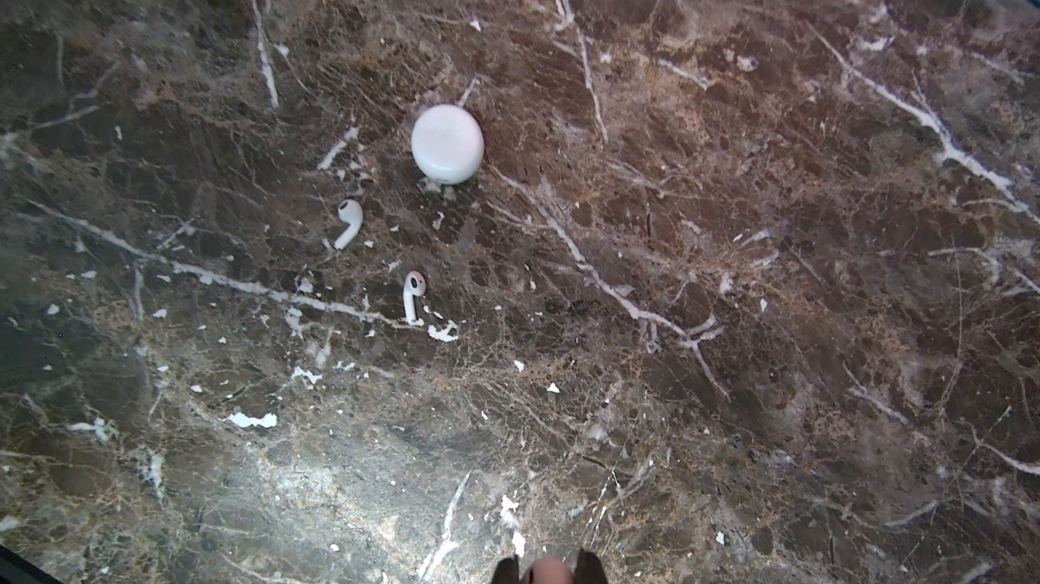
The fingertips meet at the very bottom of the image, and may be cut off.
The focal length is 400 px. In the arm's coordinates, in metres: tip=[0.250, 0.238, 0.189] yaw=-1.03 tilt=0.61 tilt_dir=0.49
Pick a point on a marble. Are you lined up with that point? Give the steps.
Marble: at (752, 365)
Spot straight below the gripper: (537, 576)
Gap right in the picture ≈ 0.161 m
Gap up in the picture ≈ 0.066 m
Picture right, in the arm's axes = (cos(yaw), sin(yaw)) = (cos(-1.03), sin(-1.03)) = (0.515, -0.857)
Picture up, in the arm's axes = (-sin(yaw), cos(yaw)) = (0.857, 0.515)
Move = gap right · picture right + gap up · picture up = 0.161 · (0.515, -0.857) + 0.066 · (0.857, 0.515) = (0.139, -0.104) m
Target = tip + move = (0.250, 0.238) + (0.139, -0.104) = (0.389, 0.134) m
Length of the move = √(0.139² + (-0.104)²) = 0.174 m
Lined up (within 0.02 m)? 0.174 ≥ 0.02, so no
